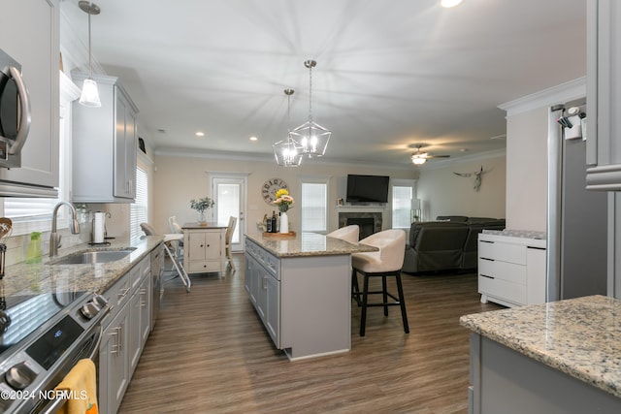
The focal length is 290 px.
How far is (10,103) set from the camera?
0.99m

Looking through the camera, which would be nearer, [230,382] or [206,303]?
[230,382]

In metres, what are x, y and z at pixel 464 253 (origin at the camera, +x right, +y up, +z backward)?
(2.82, -0.85, -5.28)

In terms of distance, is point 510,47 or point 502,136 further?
point 502,136

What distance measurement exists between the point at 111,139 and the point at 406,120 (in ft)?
13.5

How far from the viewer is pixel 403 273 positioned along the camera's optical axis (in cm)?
546

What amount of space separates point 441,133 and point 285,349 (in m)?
4.90

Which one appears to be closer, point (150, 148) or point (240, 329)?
point (240, 329)

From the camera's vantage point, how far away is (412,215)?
9500 mm

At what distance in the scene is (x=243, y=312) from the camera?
3.41 metres

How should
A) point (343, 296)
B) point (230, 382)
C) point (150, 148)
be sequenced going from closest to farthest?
point (230, 382) → point (343, 296) → point (150, 148)

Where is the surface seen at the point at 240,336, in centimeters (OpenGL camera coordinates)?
(-68, -126, -279)

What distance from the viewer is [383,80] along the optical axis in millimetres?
3277

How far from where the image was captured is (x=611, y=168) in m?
0.60

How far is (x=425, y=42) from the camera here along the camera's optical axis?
248cm

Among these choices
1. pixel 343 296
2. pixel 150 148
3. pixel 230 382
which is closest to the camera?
pixel 230 382

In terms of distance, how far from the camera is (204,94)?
3701mm

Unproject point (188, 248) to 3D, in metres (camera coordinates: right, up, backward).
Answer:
(-2.04, -0.70, -4.81)

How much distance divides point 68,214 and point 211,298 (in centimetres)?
202

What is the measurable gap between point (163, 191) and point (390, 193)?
6591 millimetres

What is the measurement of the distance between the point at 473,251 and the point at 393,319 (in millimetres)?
2989

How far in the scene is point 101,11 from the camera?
211 centimetres

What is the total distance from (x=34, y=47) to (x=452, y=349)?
3.40 metres
